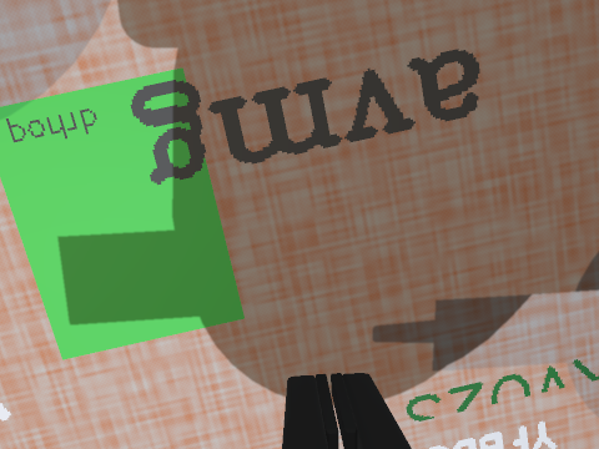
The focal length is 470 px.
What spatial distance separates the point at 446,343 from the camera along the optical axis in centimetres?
12.4

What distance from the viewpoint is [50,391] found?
0.116 metres

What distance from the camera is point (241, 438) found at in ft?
0.407

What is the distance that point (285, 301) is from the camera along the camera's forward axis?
0.386 ft

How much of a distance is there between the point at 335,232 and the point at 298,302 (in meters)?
0.020

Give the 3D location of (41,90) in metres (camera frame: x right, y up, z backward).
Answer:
(-0.057, 0.030, -0.102)

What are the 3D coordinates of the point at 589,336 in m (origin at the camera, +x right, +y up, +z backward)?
(0.077, -0.030, -0.128)

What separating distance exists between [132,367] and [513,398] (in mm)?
101

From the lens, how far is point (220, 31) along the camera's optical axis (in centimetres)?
10.4

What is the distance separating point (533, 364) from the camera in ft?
0.421

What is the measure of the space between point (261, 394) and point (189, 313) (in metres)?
0.029

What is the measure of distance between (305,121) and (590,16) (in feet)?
0.229

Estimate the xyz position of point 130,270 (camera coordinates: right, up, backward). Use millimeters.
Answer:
(-41, -11, -112)

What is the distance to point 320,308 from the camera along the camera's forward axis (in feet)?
0.391

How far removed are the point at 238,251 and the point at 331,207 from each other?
2.5cm

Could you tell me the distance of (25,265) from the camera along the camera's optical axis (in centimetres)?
11.0

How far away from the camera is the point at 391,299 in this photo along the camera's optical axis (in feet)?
0.395
